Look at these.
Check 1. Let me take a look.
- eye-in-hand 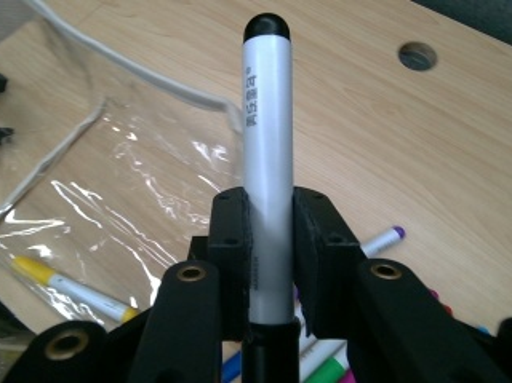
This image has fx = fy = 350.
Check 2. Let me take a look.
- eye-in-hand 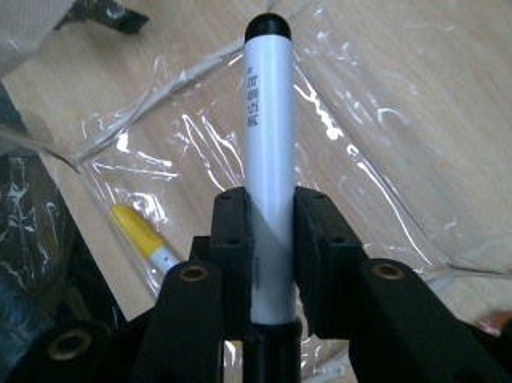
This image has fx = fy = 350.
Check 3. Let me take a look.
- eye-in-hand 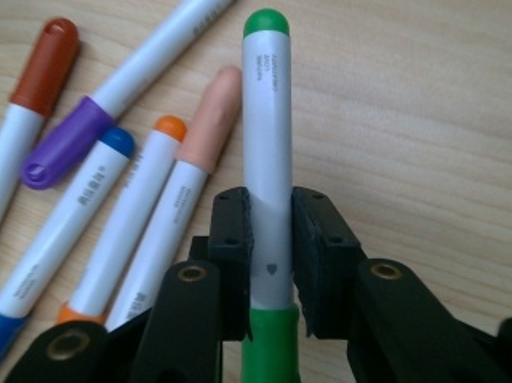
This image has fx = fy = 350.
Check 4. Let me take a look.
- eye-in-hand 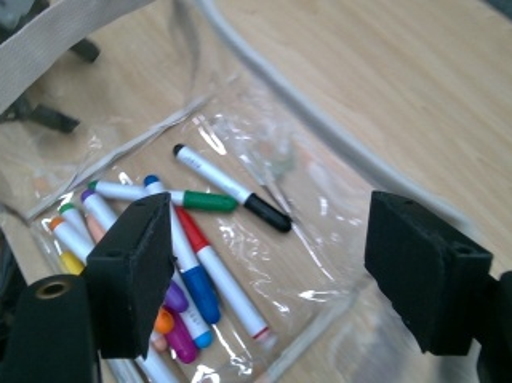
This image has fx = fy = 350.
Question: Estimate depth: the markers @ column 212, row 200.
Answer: 310mm

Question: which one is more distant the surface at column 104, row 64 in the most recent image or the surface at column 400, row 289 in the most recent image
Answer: the surface at column 104, row 64 in the most recent image

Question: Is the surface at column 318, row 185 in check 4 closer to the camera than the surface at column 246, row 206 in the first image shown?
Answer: no

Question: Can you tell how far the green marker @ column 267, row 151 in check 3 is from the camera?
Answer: 103mm

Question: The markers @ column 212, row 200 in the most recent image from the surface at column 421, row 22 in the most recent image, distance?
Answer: 345mm

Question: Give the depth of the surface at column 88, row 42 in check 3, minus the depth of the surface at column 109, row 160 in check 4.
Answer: -160mm

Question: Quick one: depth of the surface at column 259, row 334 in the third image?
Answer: 95mm

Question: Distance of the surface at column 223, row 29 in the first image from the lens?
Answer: 463mm

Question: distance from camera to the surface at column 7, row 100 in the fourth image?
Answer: 191mm

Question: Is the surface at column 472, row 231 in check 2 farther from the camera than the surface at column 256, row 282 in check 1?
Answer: yes

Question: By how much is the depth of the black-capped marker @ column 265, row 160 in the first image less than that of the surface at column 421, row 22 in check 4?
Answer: 330mm

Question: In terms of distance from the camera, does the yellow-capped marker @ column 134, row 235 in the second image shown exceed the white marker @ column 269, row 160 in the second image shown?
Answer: yes

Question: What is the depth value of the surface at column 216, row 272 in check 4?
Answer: 283mm

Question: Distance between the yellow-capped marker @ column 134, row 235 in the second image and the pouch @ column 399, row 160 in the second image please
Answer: 208mm

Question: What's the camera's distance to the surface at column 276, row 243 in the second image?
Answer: 99mm

